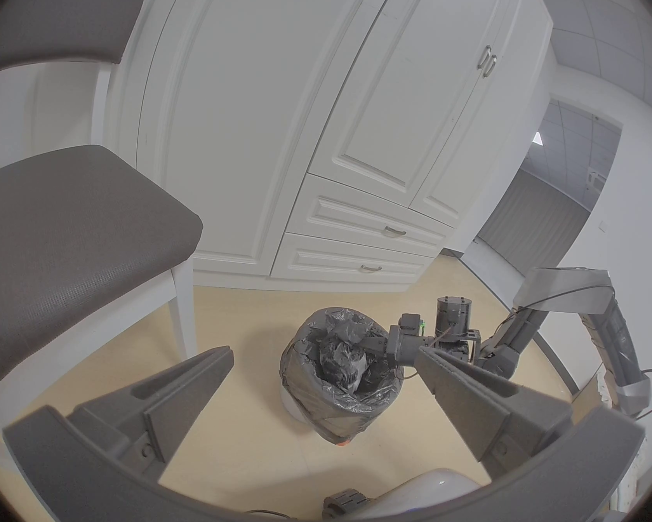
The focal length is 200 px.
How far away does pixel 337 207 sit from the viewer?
580 mm

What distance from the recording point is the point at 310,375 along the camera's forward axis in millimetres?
300

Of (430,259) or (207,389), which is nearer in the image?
(207,389)

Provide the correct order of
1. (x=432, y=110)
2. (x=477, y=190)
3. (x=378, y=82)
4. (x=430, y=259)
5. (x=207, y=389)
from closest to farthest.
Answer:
(x=207, y=389)
(x=378, y=82)
(x=432, y=110)
(x=477, y=190)
(x=430, y=259)

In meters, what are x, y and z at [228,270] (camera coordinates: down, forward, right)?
(0.032, 0.595, -0.305)

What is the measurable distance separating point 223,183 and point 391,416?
795mm

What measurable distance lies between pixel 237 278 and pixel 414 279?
2.875 ft

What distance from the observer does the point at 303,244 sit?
0.628 m

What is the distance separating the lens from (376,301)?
94.6cm

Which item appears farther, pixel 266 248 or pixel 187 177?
pixel 266 248

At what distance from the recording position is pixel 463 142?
556mm

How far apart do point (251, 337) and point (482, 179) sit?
110.2 centimetres

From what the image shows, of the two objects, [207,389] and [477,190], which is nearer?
[207,389]

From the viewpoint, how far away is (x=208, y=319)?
1.758ft

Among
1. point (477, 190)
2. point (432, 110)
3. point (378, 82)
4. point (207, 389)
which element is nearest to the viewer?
point (207, 389)

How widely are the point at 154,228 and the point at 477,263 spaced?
138.05 inches

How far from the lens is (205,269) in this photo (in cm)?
56.3

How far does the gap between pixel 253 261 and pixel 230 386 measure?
36.1cm

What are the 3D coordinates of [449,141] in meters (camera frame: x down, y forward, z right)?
(-0.394, 0.538, 0.411)

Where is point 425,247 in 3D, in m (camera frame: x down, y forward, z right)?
(-0.058, 0.884, 0.467)

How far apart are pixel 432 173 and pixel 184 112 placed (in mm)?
727

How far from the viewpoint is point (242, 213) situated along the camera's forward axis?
0.490 meters

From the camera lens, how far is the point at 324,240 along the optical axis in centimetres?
64.6
